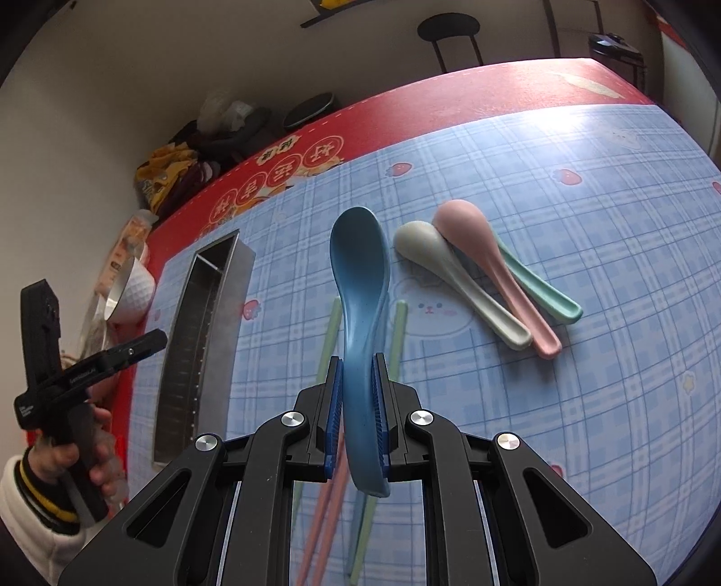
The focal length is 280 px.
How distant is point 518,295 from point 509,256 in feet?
0.10

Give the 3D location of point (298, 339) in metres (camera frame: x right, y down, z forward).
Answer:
(-0.049, 0.035, 0.239)

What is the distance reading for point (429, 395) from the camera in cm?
17.1

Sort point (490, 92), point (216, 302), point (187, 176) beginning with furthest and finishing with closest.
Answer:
point (187, 176)
point (490, 92)
point (216, 302)

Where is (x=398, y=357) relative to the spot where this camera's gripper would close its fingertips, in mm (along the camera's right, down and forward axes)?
(29, 4, 61)

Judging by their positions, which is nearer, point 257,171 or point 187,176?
point 257,171

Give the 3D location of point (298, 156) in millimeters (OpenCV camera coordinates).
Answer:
(-93, -232, 405)

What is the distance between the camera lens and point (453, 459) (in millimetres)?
60

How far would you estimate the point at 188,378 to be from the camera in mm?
282

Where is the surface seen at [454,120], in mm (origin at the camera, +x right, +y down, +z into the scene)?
(126, -228, 285)

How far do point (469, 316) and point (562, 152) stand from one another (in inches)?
8.30

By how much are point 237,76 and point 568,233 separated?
127.3 centimetres

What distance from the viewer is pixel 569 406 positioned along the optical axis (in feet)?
0.41

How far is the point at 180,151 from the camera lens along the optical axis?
767 millimetres

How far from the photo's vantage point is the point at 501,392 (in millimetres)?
151

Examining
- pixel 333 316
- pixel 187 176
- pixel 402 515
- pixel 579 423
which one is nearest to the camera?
pixel 579 423

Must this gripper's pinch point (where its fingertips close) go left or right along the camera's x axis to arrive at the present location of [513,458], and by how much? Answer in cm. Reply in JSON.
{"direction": "right", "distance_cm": 4.1}

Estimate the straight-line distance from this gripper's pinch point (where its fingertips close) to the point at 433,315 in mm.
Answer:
89

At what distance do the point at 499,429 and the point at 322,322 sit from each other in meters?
0.16

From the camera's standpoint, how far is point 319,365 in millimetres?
218

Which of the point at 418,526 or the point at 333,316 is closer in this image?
the point at 418,526

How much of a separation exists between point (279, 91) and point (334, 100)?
0.27 m

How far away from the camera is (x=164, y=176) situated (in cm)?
71.5

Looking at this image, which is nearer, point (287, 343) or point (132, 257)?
point (287, 343)

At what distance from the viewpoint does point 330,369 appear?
108 mm

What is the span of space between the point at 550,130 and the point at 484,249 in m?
0.21

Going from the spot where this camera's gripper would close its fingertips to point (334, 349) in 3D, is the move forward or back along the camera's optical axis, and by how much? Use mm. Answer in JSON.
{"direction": "forward", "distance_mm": 90}
